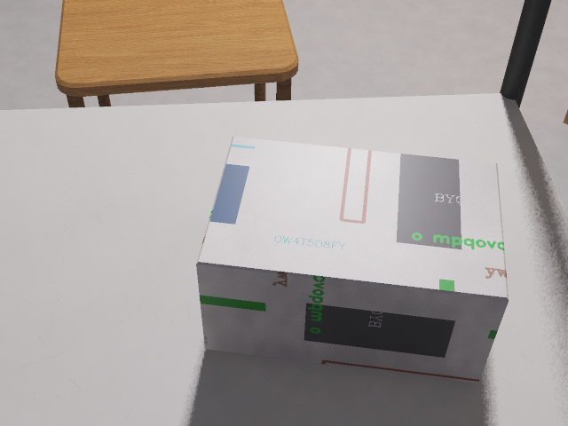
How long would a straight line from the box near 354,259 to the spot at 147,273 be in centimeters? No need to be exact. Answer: approximately 12 cm
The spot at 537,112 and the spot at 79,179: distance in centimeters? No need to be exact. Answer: approximately 182 cm
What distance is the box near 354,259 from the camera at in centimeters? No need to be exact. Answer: approximately 30 cm
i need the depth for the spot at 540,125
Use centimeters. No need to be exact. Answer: approximately 200 cm
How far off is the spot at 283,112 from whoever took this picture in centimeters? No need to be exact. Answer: approximately 46 cm
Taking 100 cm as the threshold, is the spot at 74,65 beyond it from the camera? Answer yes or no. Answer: yes
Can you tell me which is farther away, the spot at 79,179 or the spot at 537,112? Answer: the spot at 537,112
